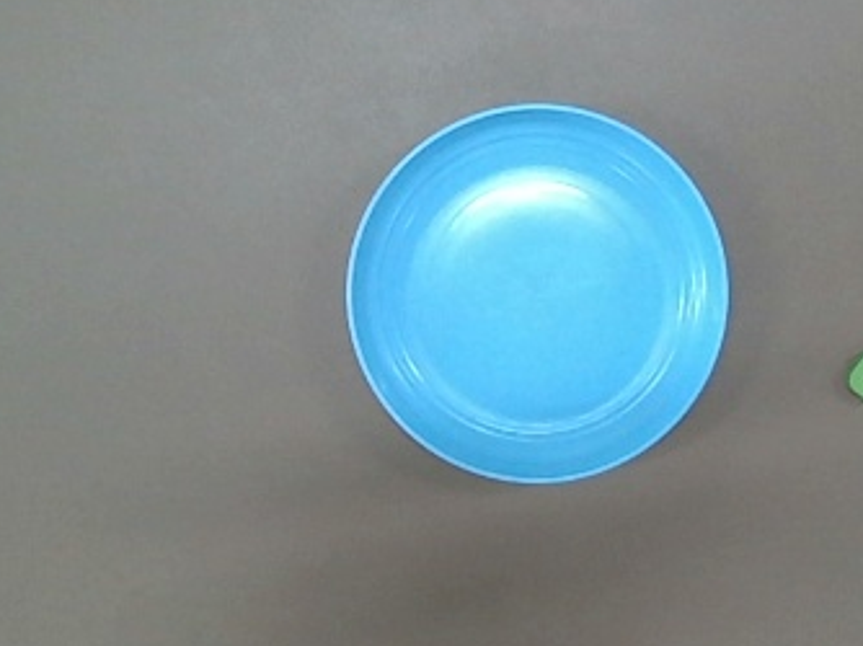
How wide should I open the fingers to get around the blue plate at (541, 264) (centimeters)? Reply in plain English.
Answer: Width-wise, the blue plate at (541, 264) comes in at 19.6 cm.
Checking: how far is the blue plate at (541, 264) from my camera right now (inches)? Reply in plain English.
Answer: The blue plate at (541, 264) is at a depth of 21.1 in.
